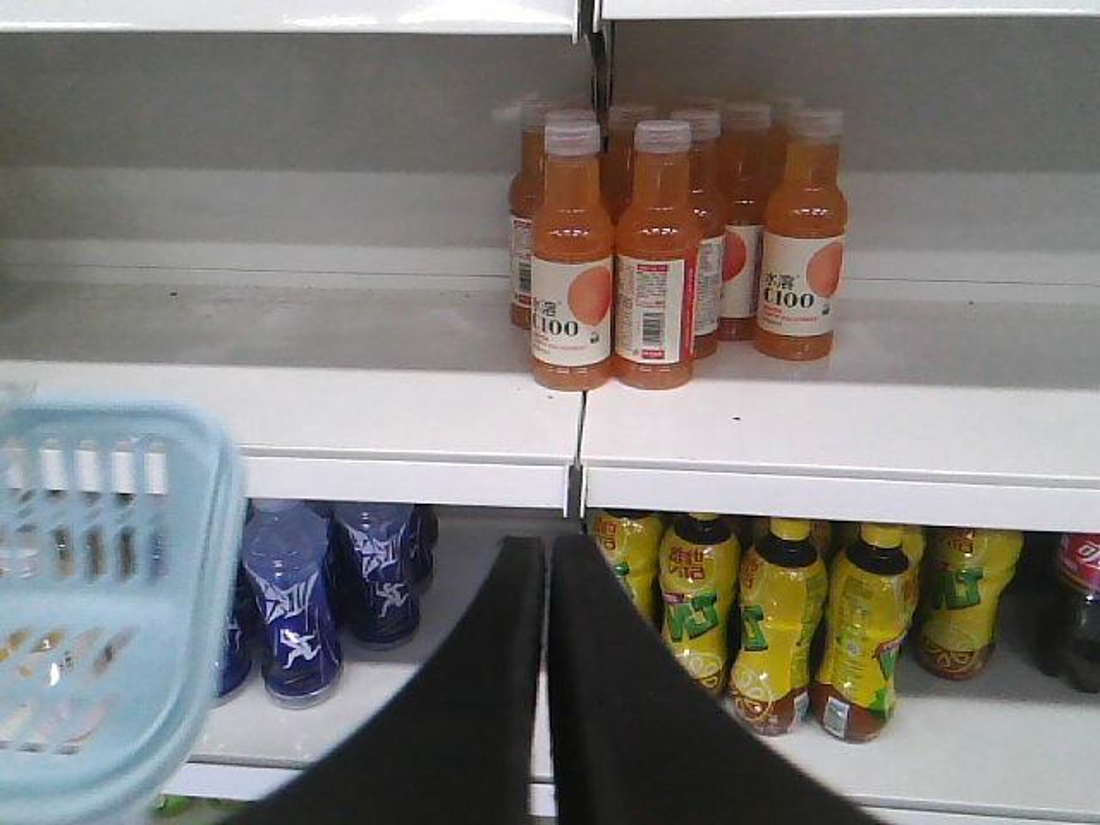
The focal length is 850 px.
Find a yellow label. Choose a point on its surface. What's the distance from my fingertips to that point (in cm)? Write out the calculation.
Where the fingertips would meet: pixel (547, 597), depth ≈ 12.0 cm
Yellow label: pixel (781, 597), depth ≈ 66.5 cm
Ahead = object depth − fingertip depth = 66.5 − 12.0 = 54.5 cm
Right of the fingertips ≈ 18.3 cm
Down from the fingertips ≈ 13.6 cm
Straight-line distance = √(ahead² + right² + down²) = √(54.5² + 18.3² + 13.6²) = 59.1 cm
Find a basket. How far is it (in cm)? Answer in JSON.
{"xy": [134, 514], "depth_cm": 41.8}
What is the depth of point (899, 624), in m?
0.659
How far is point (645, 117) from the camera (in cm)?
65.6
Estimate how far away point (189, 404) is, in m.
0.647
